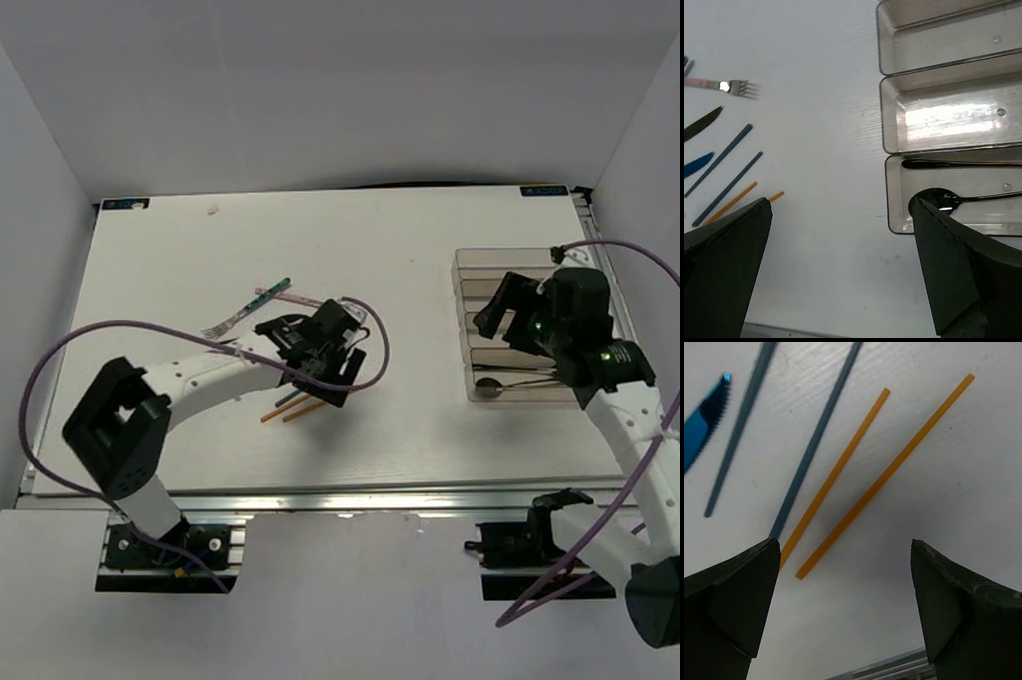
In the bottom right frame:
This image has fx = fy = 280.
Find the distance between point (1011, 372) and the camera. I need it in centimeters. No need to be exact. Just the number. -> 16
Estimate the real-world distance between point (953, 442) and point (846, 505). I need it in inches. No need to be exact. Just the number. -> 3
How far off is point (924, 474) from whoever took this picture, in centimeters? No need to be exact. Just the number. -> 19
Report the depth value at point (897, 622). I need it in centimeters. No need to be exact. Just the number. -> 24
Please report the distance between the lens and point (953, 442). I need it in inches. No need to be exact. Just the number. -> 7
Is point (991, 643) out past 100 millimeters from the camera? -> No
